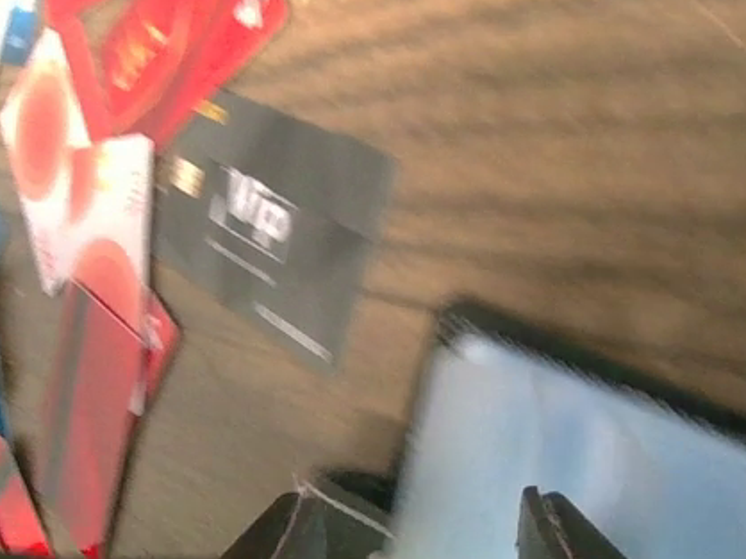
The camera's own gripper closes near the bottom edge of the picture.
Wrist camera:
How much more forward travel do the fingers need to be level with the black card marked LOGO? A rough figure will do.
Around 10 centimeters forward.
How far are the pincers' tips from the red card at column 84, row 436? A rough figure will do.
18 centimeters.
Is the black card marked LOGO further left than the gripper is?
Yes
